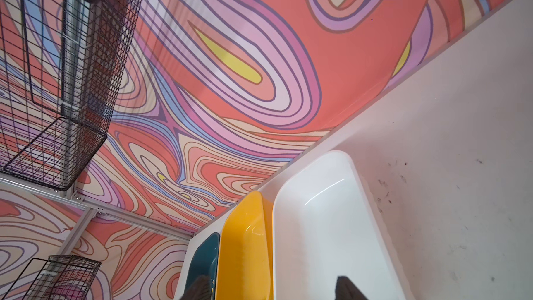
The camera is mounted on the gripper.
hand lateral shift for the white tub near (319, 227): right 9 centimetres
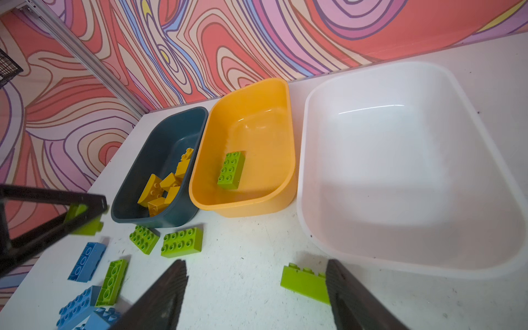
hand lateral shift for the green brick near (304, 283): right 5 centimetres
